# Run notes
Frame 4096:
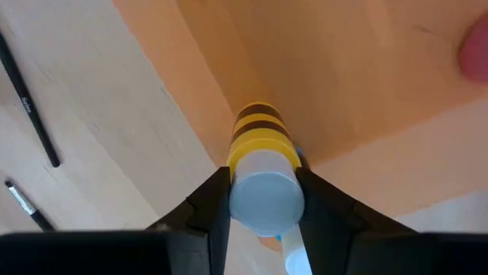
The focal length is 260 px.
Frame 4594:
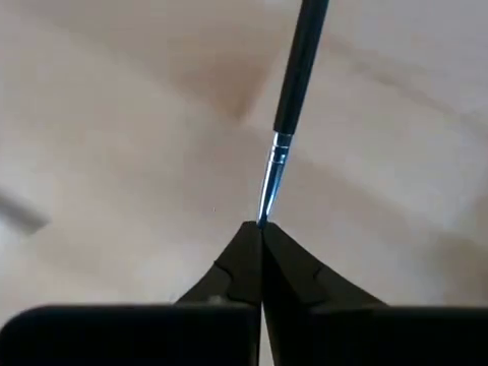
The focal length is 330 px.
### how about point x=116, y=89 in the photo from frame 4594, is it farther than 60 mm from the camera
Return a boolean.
true

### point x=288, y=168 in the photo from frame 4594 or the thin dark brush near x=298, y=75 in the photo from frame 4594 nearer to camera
It's the thin dark brush near x=298, y=75 in the photo from frame 4594.

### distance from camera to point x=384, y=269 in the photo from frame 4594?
The camera is 181 mm from point x=384, y=269 in the photo from frame 4594.

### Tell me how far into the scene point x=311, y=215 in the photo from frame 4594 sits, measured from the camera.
Maybe 172 mm.

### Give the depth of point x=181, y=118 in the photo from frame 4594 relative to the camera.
The camera is 156 mm from point x=181, y=118 in the photo from frame 4594.

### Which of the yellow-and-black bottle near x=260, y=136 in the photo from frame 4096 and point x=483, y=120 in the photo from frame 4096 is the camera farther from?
Point x=483, y=120 in the photo from frame 4096 is the more distant one.

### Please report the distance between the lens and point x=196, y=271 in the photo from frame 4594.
Its depth is about 196 mm.

